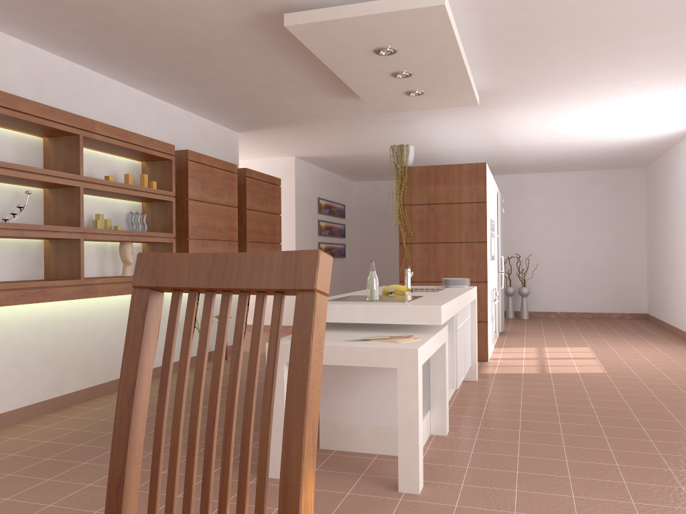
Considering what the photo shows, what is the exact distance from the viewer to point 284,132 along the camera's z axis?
6777 millimetres

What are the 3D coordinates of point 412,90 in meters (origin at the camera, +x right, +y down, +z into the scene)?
(0.54, -1.30, 4.63)

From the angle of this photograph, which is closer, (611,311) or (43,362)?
(43,362)

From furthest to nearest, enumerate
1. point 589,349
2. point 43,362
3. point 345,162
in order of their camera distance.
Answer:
point 345,162
point 589,349
point 43,362

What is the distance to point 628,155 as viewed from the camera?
8566 millimetres

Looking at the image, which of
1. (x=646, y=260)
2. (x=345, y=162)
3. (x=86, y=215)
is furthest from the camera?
(x=646, y=260)

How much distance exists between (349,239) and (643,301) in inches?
200

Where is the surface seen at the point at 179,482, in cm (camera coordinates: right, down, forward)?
(-77, 106, 279)

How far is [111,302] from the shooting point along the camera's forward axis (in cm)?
470

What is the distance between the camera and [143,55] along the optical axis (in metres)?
4.21

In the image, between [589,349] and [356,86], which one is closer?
[356,86]

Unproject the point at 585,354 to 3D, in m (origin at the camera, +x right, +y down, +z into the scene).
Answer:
(2.59, 1.04, 6.35)

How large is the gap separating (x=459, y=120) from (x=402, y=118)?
0.63 meters

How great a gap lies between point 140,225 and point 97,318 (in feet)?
2.57

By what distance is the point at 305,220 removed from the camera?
28.9 ft

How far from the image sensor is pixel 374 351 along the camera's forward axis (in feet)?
8.82

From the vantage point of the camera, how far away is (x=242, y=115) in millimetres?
5972

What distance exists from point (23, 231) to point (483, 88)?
3.71 metres

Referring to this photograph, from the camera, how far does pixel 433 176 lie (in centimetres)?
610

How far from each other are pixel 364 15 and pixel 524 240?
7835 mm

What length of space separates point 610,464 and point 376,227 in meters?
8.34

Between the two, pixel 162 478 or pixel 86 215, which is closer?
pixel 162 478

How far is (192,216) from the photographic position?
5.17 m
